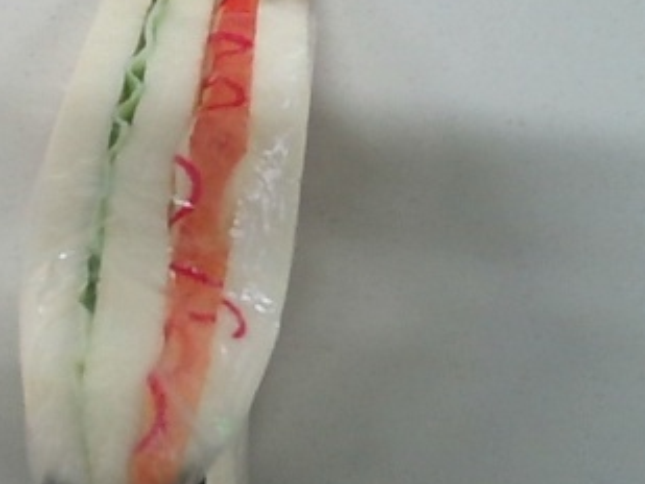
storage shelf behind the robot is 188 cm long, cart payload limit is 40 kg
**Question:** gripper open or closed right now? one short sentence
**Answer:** Can't tell, too little of the gripper is in view.

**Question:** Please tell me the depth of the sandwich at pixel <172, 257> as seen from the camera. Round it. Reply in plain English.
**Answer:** 14 cm or so.

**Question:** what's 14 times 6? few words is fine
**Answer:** It's 84

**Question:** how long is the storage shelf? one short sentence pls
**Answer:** The storage shelf is 188 cm long.

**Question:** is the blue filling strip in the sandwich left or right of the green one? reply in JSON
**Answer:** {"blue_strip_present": false, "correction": "the strip is orange-red, not blue", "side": "right of the green one"}

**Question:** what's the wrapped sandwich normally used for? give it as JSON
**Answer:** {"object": "sandwich", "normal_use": "eating as a meal or snack"}

